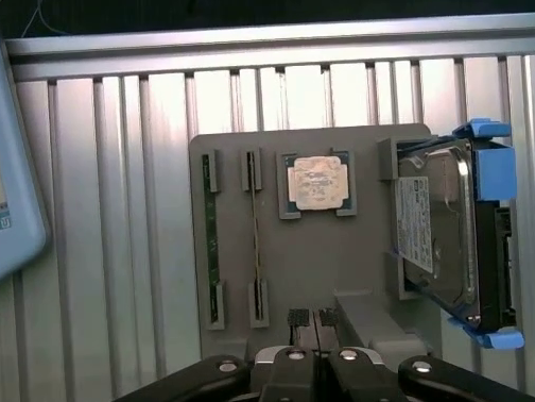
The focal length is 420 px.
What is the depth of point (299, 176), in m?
0.344
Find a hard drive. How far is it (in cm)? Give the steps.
Position in the image: (453, 186)
Endpoints: (455, 138), (455, 317)
Apparent span = 317 − 138 = 179 px
True span ≈ 10.1 cm
Depth = focal length × true span ÷ apparent span = 420 × 10.1 ÷ 179 = 23.7 cm
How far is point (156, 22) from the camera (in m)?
1.165
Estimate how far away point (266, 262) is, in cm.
35.6
